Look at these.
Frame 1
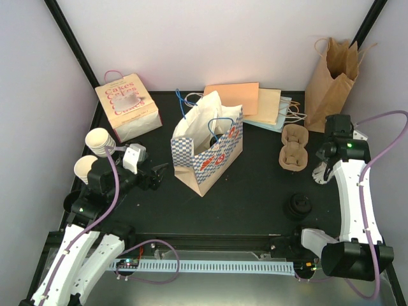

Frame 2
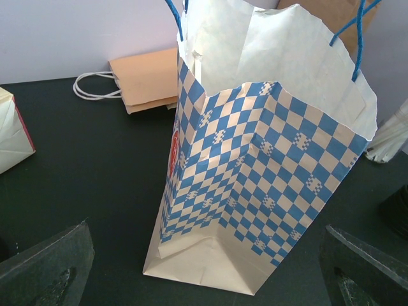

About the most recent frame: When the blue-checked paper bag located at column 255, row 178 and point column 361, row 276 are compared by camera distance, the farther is the blue-checked paper bag located at column 255, row 178.
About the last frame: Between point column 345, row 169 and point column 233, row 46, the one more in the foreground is point column 345, row 169.
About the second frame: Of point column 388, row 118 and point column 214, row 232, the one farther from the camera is point column 388, row 118.
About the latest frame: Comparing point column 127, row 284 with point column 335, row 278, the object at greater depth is point column 127, row 284.
